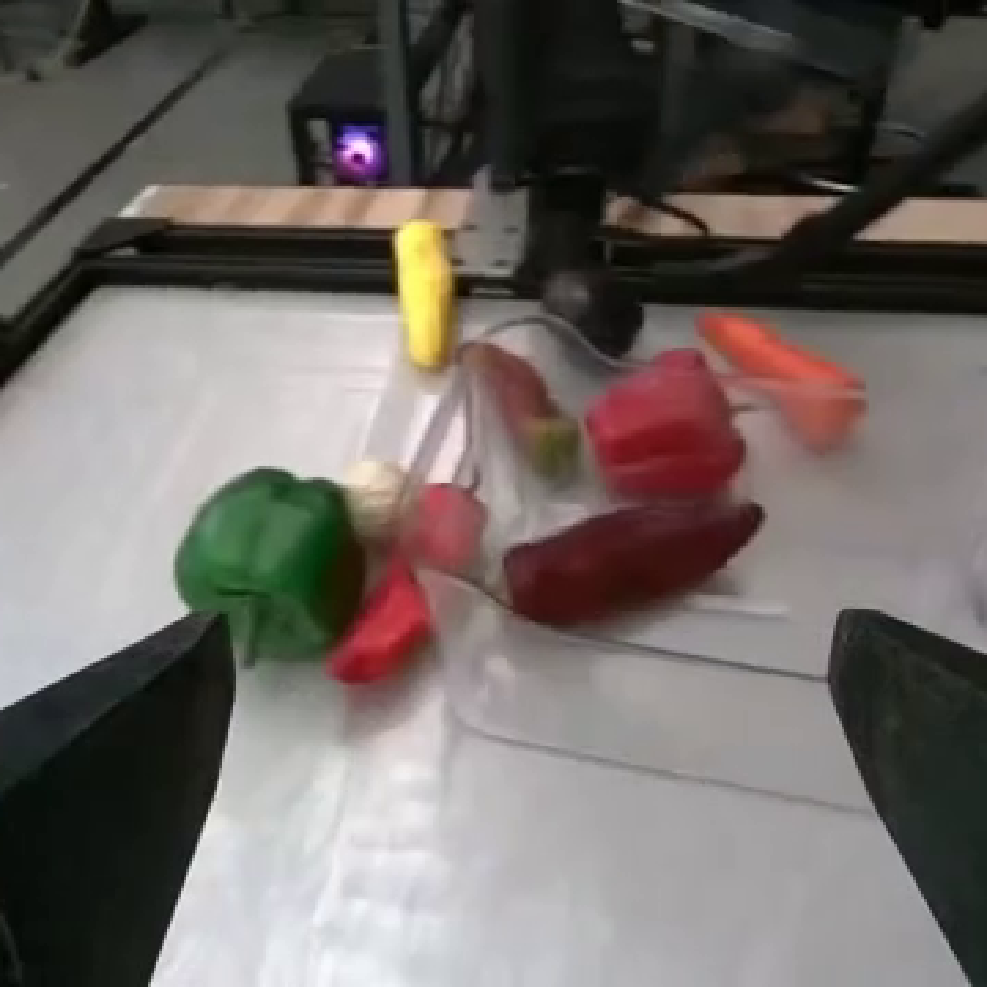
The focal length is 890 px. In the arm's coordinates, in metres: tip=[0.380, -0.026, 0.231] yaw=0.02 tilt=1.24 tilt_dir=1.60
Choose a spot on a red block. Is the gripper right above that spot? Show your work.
Red block: at (664, 434)
Where the gripper would land: below the image
Offset right in the image ≈ 0.090 m
Offset up in the image ≈ 0.293 m
Image right, in the arm's axes = (cos(yaw), sin(yaw)) = (cos(0.02), sin(0.02)) = (1.000, 0.020)
Image up, in the arm's axes = (-sin(yaw), cos(yaw)) = (-0.020, 1.000)
Move = offset right × image right + offset up × image up = 0.090 × (1.000, 0.020) + 0.293 × (-0.020, 1.000) = (0.084, 0.295) m
New position = tip + move = (0.380, -0.026) + (0.084, 0.295) = (0.464, 0.269) m
Distance to move = √(0.084² + 0.295²) = 0.307 m
Lined up (within 0.02 m)? 0.307 ≥ 0.02, so no
